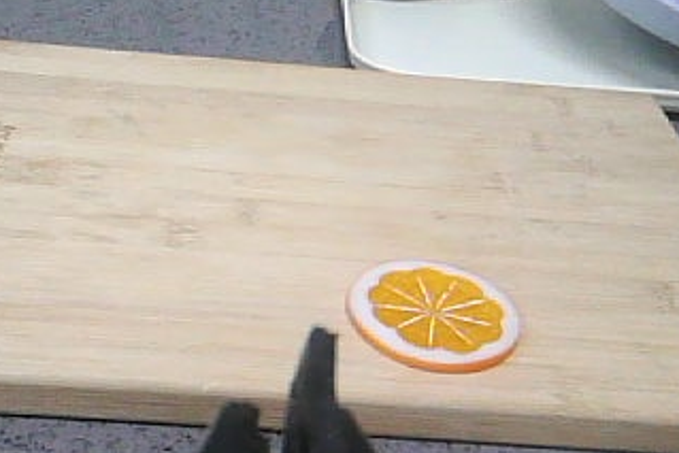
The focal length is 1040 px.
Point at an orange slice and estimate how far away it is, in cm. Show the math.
Pixel: (437, 317)
Edges: (348, 292), (515, 339)
Size in pixels = sqrt((515 - 348)**2 + (339 - 292)**2) = 173 px
Actual size ~ 5.8 cm
Depth = focal length * actual size / size in pixels = 1040 * 5.8 / 173 = 34.9 cm
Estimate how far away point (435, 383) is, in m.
0.33
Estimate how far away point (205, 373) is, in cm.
32.3
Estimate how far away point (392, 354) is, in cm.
33.4
